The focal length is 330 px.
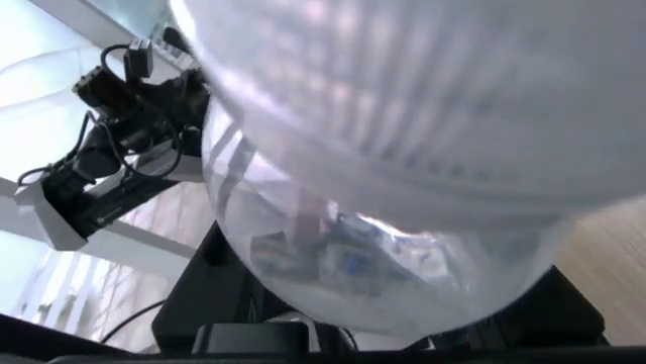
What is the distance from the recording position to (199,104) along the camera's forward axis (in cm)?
50.2

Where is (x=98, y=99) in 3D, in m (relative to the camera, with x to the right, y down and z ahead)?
(-0.301, -0.109, 0.442)

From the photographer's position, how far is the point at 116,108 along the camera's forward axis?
458 mm

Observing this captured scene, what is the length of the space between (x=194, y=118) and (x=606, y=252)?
1.836ft

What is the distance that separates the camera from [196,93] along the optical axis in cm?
50.8

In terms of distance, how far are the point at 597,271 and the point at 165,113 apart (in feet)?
1.931

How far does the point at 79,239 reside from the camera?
1.782ft

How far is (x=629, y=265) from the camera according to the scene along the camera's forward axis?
35.4 centimetres

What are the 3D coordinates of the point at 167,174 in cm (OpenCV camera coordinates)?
(-23.9, -0.9, 50.9)

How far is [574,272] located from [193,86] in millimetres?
568

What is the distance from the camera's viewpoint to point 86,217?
533 mm

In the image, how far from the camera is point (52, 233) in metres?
0.520

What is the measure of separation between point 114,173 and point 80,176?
5.2 centimetres

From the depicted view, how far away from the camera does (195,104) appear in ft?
1.644

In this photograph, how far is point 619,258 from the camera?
1.189ft

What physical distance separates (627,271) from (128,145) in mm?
641

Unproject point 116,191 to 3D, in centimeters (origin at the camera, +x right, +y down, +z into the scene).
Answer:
(-33.0, 1.8, 52.8)

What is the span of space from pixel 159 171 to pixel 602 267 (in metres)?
0.592
